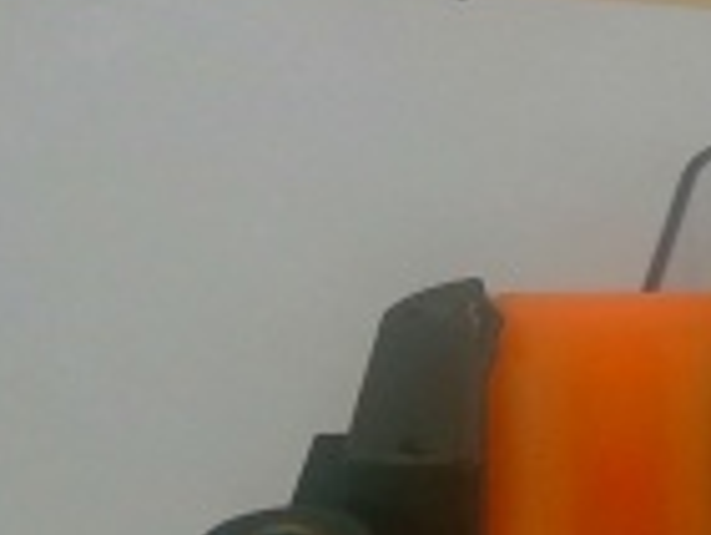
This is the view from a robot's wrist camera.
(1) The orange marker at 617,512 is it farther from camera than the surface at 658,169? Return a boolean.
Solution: False
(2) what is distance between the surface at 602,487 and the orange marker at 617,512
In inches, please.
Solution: 0.1 inches.
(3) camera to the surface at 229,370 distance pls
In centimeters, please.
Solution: 27.3 centimeters.
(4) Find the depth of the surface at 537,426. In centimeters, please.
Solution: 9.5 centimeters.
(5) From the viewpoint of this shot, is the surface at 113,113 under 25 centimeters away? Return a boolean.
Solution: False
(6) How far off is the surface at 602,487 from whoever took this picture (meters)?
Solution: 0.093 meters.
